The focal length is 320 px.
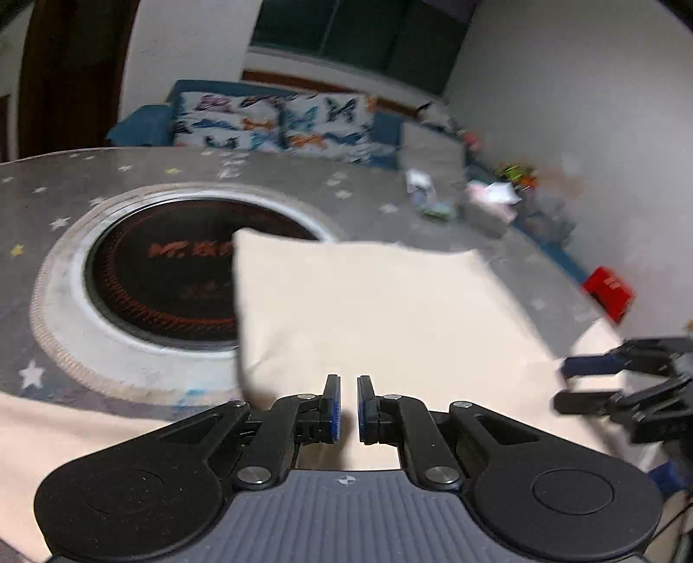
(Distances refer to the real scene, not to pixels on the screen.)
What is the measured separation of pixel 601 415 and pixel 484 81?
323.6 cm

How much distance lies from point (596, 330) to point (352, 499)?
1.567ft

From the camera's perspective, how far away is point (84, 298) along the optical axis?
18.2 centimetres

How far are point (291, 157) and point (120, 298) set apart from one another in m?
0.445

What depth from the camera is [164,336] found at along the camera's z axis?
7.42 inches

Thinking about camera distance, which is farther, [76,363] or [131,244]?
[131,244]

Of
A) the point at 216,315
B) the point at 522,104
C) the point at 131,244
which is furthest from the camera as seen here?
the point at 522,104

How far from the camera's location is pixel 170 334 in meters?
0.191

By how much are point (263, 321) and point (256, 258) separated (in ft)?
0.249

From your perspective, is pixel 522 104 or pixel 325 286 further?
pixel 522 104

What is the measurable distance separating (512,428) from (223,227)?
1.032 feet

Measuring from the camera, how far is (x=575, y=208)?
178.1cm

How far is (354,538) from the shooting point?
41 mm

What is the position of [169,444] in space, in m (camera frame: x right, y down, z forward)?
(-0.044, 0.034, 0.065)

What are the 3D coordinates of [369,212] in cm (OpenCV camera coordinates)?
(2.9, -12.7, 43.4)

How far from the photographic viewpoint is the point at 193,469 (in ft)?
0.184

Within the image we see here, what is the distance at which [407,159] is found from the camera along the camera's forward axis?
211.6cm

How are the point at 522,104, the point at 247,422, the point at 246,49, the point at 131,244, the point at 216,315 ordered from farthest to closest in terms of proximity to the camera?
the point at 522,104 > the point at 246,49 > the point at 131,244 > the point at 216,315 > the point at 247,422

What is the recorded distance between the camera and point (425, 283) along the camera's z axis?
0.314m

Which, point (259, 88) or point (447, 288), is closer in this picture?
point (447, 288)

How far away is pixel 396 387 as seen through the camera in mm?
204

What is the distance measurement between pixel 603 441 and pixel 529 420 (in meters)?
0.116

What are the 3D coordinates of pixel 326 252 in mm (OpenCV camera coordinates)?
(-21, -50, 311)
